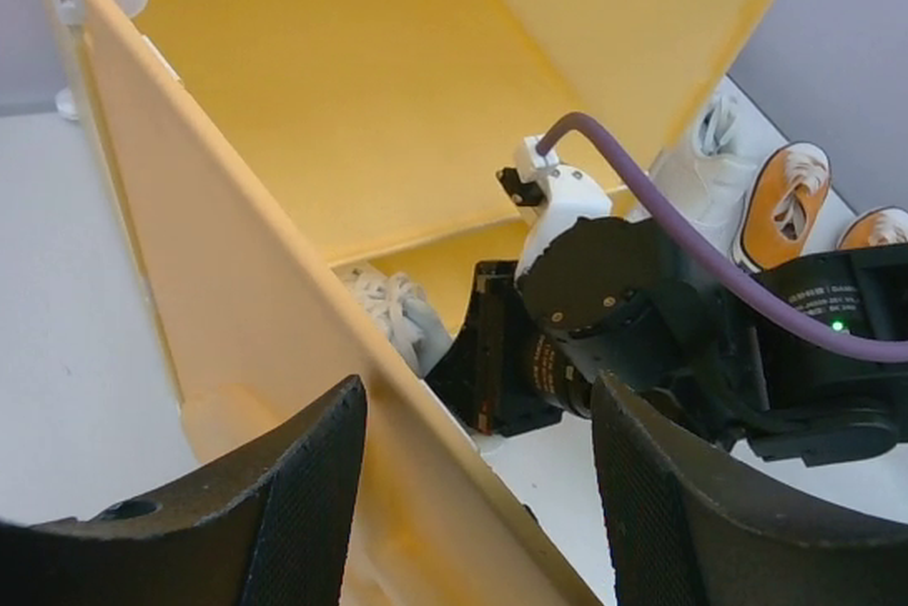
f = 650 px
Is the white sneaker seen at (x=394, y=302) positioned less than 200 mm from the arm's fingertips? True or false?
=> false
